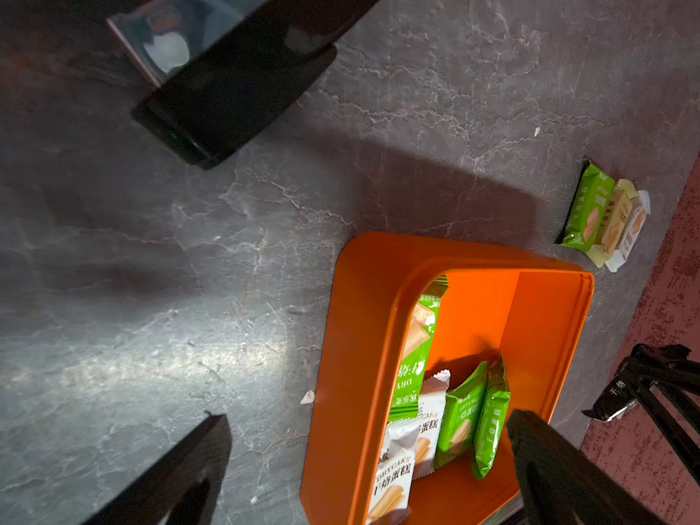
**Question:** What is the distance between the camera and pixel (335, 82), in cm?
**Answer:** 13.6cm

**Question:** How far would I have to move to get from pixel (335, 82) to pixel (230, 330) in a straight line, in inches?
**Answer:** 4.7in

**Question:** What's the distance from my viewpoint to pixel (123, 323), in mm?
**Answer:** 122mm

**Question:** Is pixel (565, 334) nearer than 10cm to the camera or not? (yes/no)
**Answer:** no

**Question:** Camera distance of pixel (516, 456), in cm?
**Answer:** 8.9cm

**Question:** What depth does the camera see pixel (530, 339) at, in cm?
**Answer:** 24.3cm

